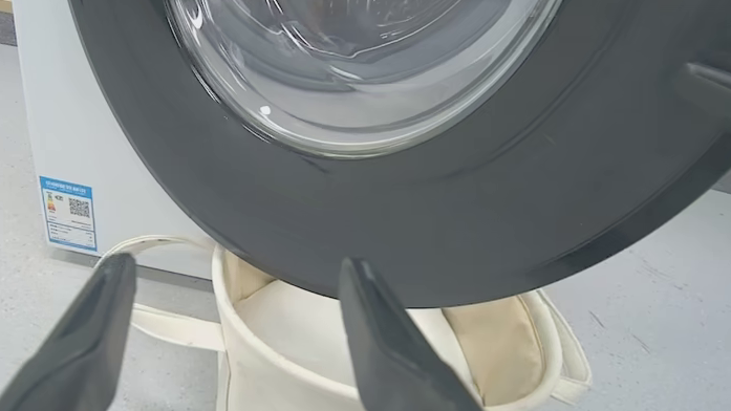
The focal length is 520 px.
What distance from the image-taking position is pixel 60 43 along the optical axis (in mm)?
446

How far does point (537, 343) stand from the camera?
465 mm

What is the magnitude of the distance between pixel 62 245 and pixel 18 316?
109mm

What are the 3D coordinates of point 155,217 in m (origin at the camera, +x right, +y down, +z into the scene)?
(-0.252, 0.015, 0.591)

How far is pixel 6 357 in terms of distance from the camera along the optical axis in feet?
1.70

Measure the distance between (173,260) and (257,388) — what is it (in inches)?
12.63

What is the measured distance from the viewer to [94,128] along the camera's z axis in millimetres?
509

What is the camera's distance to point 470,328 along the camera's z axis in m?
0.56

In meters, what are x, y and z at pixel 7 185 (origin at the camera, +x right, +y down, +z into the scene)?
(-0.576, -0.034, 0.741)

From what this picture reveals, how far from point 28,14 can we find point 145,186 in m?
0.21

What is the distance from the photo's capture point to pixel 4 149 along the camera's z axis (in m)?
0.81

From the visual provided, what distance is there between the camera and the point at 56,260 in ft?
2.13

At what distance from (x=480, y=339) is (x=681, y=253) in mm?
637

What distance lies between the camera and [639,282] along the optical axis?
915mm

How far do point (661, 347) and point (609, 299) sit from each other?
9.2 cm

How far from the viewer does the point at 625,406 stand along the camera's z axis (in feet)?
2.31

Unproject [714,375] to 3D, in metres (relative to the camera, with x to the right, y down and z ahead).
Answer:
(0.470, 0.233, 0.791)
